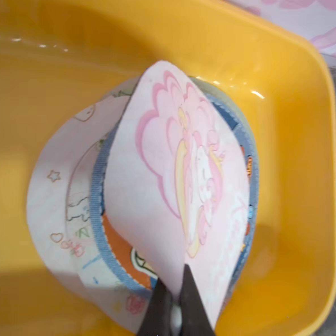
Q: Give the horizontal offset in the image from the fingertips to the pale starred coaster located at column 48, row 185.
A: left: 9.3 centimetres
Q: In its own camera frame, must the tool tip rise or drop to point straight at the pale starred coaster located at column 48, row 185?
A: up
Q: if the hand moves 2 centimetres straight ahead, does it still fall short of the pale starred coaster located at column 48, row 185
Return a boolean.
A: true
